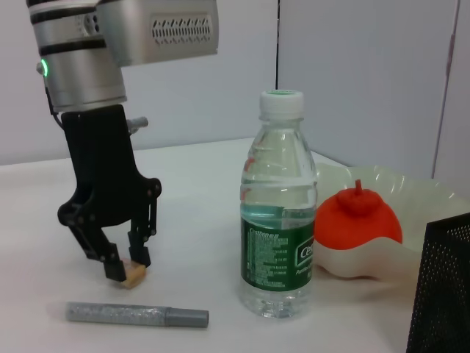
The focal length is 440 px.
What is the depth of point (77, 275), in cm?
42.1
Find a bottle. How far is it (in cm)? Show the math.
Location: (277, 193)
Opposite edges: (277, 317), (279, 90)
Size in pixels = √((279 - 277)² + (317 - 90)²) = 227 px
Actual size ≈ 17.6 cm
Depth = focal length · actual size / size in pixels = 440 · 17.6 / 227 = 34.1 cm
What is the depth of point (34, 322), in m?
0.35
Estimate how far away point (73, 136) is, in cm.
33.2
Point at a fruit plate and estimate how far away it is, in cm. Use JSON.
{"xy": [420, 202], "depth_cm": 49.8}
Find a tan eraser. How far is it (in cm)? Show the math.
Location: (136, 271)
Opposite edges: (133, 288), (134, 262)
Size in pixels = √((134 - 133)² + (288 - 262)²) = 26 px
Actual size ≈ 2.3 cm
Depth = focal length · actual size / size in pixels = 440 · 2.3 / 26 = 38.9 cm
